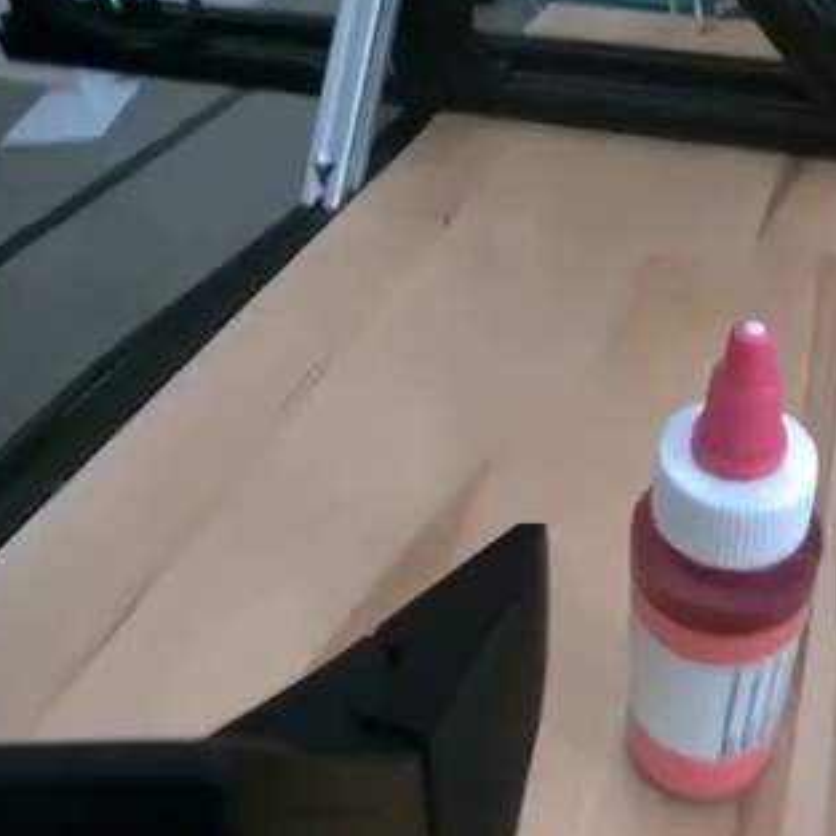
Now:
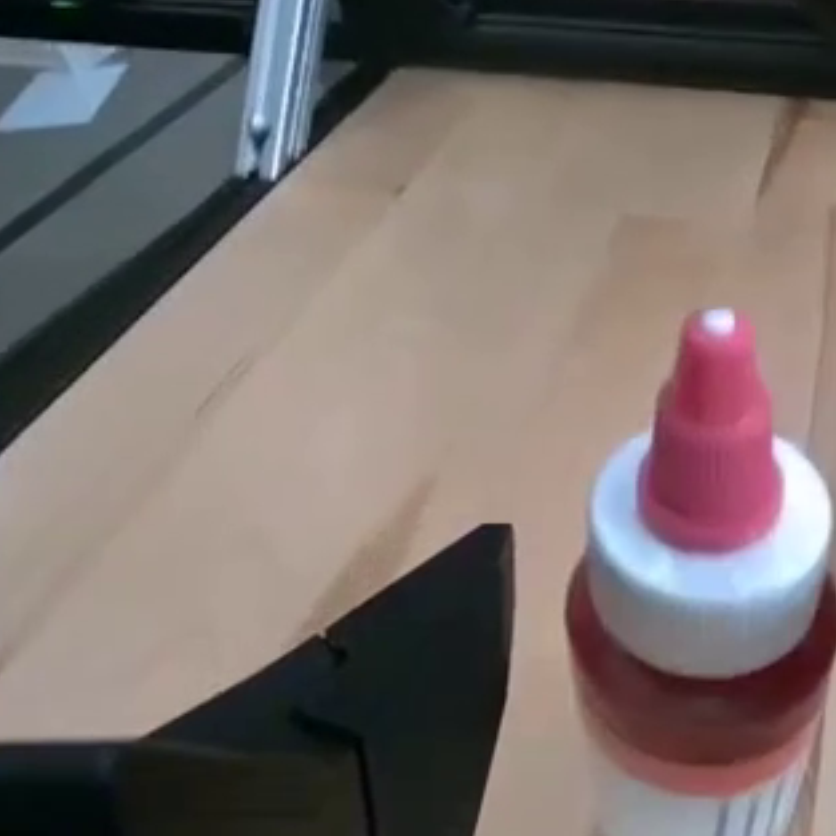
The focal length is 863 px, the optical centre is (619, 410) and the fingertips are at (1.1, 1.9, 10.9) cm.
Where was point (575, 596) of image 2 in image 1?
[639, 514]
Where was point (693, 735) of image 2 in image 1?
[718, 612]
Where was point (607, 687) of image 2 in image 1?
[658, 579]
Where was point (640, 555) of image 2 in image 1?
[690, 478]
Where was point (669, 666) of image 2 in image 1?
[704, 559]
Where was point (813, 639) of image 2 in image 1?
[803, 554]
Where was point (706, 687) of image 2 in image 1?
[729, 577]
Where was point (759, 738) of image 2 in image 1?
[766, 616]
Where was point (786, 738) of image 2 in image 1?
[784, 619]
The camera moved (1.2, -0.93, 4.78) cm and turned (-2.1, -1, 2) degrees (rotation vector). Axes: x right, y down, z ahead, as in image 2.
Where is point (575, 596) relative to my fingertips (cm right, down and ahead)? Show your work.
Same point in image 1: (639, 514)
Lens distortion: small
Without the rotation = (639, 514) rotated by (2.1, 1, -2) degrees = (657, 481)
Parallax in y = 481 - 596 = -115 px
Pixels from centre = 481 - 410 = 71 px
Depth = (focal length × move down - pixels from centre × move ahead) / parallax = (863 × (-0.93) - 71 × 4.78) / (-115) = (-802.59 - 339.38) / (-115) = -1141.97 / (-115) = 9.9 cm
Right of the camera = (x - centre x) × depth / focal length = (575 - 619) × 9.9 / 863 = -0.5 cm
Down from the camera = (y - centre y) × depth / focal length = (596 - 410) × 9.9 / 863 = 2.1 cm
Offset = (right, down, depth) - fingertips = (-0.5, 2.1, 9.9) - (1.1, 1.9, 10.9) = (-1.6, 0.2, -1.0) cm
Would the fingertips close on that exact spot? yes
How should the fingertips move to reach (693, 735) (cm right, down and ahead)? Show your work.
Same point in image 1: (718, 612)
Lens distortion: small
Without the rotation = (718, 612) rotated by (2.1, 1, -2) degrees = (739, 576)
Parallax in y = 576 - 735 = -159 px
Pixels from centre = 576 - 410 = 166 px
Depth = (focal length × move down - pixels from centre × move ahead) / parallax = (863 × (-0.93) - 166 × 4.78) / (-159) = (-802.59 - 793.48) / (-159) = -1596.07 / (-159) = 10.0 cm
Right of the camera = (x - centre x) × depth / focal length = (693 - 619) × 10.0 / 863 = 0.9 cm
Down from the camera = (y - centre y) × depth / focal length = (735 - 410) × 10.0 / 863 = 3.8 cm
Offset = (right, down, depth) - fingertips = (0.9, 3.8, 10.0) - (1.1, 1.9, 10.9) = (-0.2, 1.9, -0.9) cm
Would the fingertips close on that exact spot? maybe
